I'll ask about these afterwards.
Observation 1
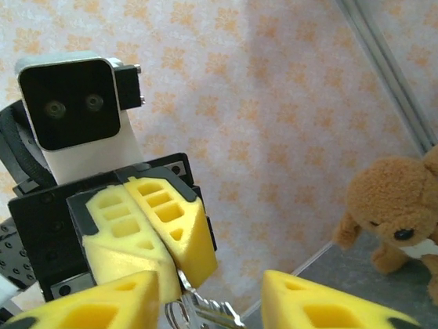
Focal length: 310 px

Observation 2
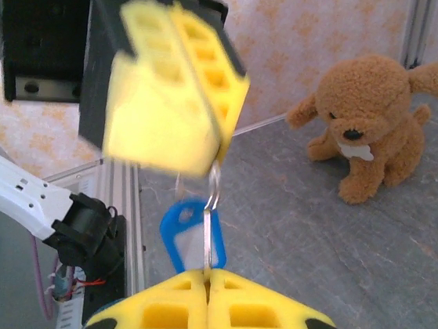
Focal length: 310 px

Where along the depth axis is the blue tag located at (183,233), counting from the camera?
105 millimetres.
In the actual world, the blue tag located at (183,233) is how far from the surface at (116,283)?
432 millimetres.
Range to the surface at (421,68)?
398 millimetres.
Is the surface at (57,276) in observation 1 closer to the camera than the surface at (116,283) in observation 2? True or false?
True.
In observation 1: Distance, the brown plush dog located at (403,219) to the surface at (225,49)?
479 millimetres.
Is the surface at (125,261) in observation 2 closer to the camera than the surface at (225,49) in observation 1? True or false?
True.
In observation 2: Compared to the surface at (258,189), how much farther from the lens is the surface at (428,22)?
130 millimetres.
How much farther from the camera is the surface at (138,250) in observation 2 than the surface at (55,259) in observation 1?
370 millimetres.
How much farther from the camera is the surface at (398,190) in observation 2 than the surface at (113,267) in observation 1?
384 millimetres.
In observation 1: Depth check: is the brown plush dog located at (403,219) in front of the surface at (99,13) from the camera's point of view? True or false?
True.
